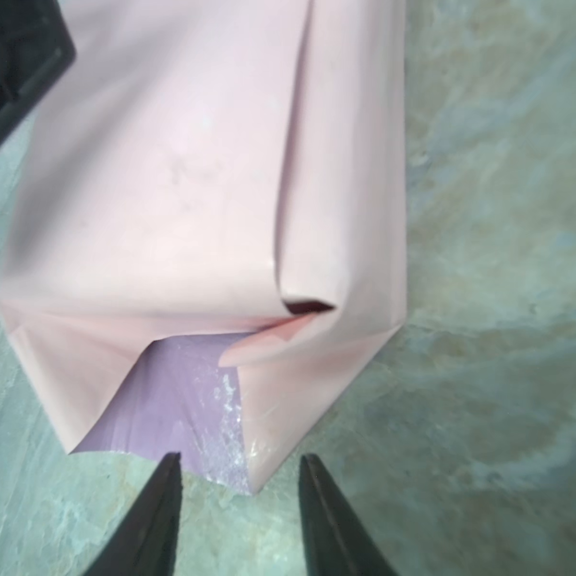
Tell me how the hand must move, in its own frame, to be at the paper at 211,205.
Left: 0.5 centimeters, up: 7.0 centimeters and forward: 1.1 centimeters
